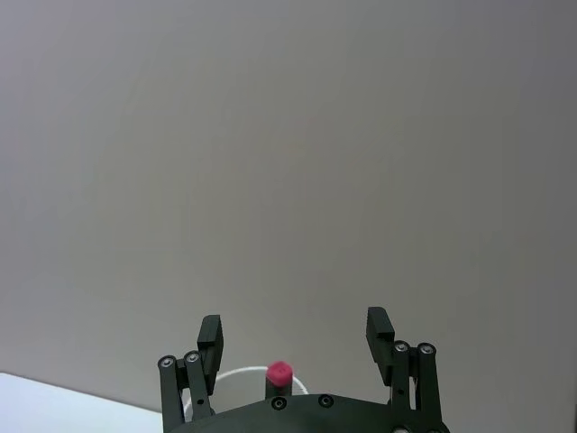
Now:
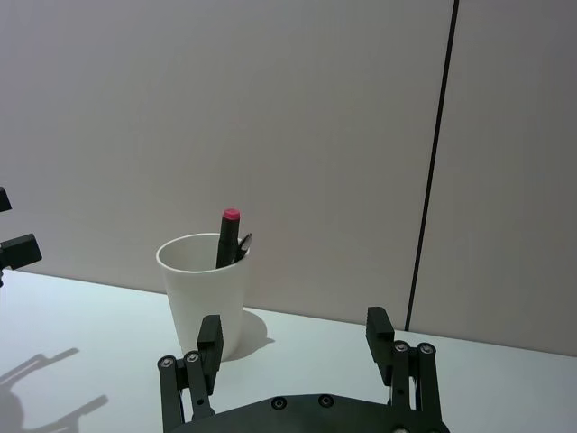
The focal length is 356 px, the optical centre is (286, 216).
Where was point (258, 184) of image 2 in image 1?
[323, 294]
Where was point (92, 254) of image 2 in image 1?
[130, 370]
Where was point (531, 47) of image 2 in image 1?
out of view
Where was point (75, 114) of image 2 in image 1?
[103, 213]
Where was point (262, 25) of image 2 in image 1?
[315, 88]
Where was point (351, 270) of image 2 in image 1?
[470, 416]
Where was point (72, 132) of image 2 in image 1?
[102, 232]
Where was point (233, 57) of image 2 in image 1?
[280, 133]
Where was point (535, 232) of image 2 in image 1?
out of view
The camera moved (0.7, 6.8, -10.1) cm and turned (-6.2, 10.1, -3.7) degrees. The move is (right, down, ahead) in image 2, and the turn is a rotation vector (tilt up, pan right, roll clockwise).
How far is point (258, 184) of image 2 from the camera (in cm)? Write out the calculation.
Same point in image 1: (323, 294)
Lens distortion: small
Without the rotation = (323, 294) rotated by (6.2, -10.1, 3.7) degrees = (256, 254)
Shift in y = 254 - 184 = 70 px
Pixels from centre = 254 - 216 = 38 px
Depth = (focal length * move down - pixels from centre * move ahead) / shift = (356 * 6.8 - 38 * (-10.1)) / 70 = (2420.8 - (-383.8)) / 70 = 2804.6 / 70 = 40.1 cm
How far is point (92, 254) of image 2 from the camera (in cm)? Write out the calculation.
Same point in image 1: (130, 370)
Lens distortion: small
Without the rotation = (130, 370) rotated by (6.2, -10.1, 3.7) degrees = (47, 326)
Shift in y = 326 - 254 = 72 px
Pixels from centre = 326 - 216 = 110 px
Depth = (focal length * move down - pixels from centre * move ahead) / shift = (356 * 6.8 - 110 * (-10.1)) / 72 = (2420.8 - (-1111)) / 72 = 3531.8 / 72 = 49.1 cm
